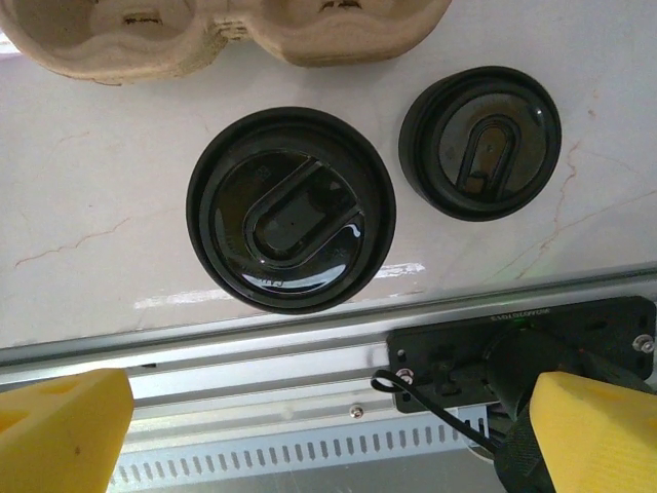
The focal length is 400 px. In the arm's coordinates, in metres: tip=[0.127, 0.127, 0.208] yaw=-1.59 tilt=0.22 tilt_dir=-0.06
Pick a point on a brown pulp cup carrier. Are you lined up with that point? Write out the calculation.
Brown pulp cup carrier: at (110, 41)
Spot straight below the gripper: (329, 284)
Offset right in the picture ~ -0.102 m
Offset up in the picture ~ 0.101 m
Picture right, in the arm's axes = (cos(yaw), sin(yaw)) = (cos(-1.59), sin(-1.59)) = (-0.019, -1.000)
Picture up, in the arm's axes = (-sin(yaw), cos(yaw)) = (1.000, -0.019)
Move = offset right * picture right + offset up * picture up = -0.102 * (-0.019, -1.000) + 0.101 * (1.000, -0.019) = (0.103, 0.100) m
Goal = tip + move = (0.127, 0.127) + (0.103, 0.100) = (0.230, 0.227) m
Distance to move = sqrt(0.103**2 + 0.100**2) = 0.144 m
Lined up (within 0.02 m)? 0.144 >= 0.02, so no
